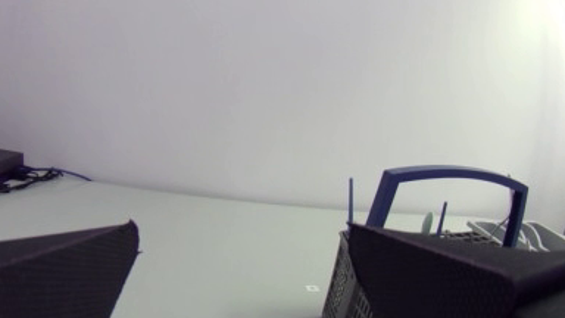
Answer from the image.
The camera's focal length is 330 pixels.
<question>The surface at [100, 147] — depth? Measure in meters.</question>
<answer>Close to 0.736 meters.</answer>
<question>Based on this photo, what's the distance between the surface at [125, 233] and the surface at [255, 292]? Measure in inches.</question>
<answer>~14.7 inches</answer>
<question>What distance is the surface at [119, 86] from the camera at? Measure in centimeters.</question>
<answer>The surface at [119, 86] sits about 71.5 centimeters away.</answer>
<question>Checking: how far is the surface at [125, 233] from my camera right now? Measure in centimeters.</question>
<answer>It's about 9.0 centimeters away.</answer>
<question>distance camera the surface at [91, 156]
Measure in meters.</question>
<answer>Approximately 0.736 meters.</answer>
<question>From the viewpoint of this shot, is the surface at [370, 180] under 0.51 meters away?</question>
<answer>no</answer>
